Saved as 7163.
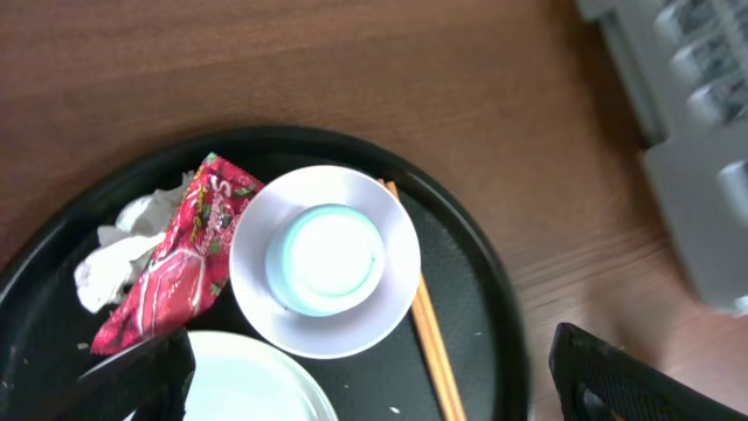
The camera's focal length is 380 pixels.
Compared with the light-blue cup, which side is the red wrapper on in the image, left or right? left
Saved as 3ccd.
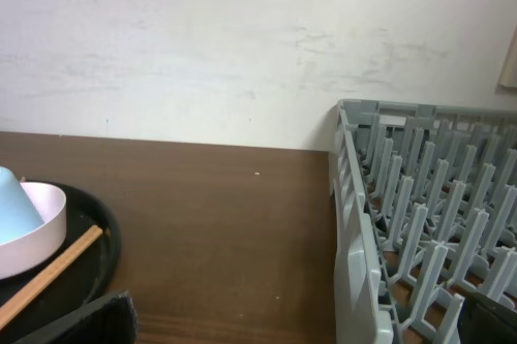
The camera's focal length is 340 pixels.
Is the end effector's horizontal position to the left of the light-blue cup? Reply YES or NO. NO
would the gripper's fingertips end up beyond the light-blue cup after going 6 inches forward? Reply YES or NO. NO
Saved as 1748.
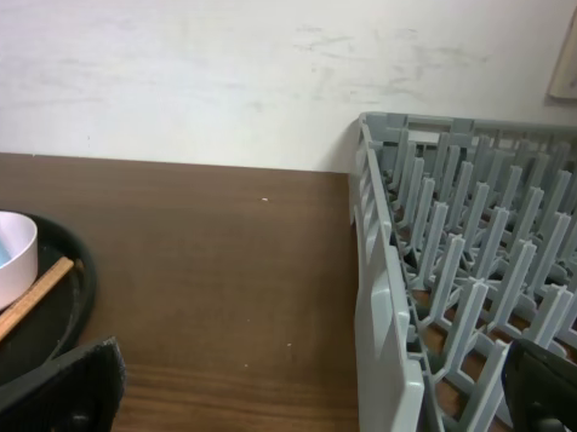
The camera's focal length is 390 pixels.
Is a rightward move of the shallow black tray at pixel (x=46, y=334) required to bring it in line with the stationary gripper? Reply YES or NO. YES
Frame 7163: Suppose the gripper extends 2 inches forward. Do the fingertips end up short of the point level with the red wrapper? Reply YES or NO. YES
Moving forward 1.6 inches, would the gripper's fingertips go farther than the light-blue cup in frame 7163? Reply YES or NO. NO
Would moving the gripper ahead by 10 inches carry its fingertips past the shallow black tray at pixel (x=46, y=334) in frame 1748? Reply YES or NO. YES
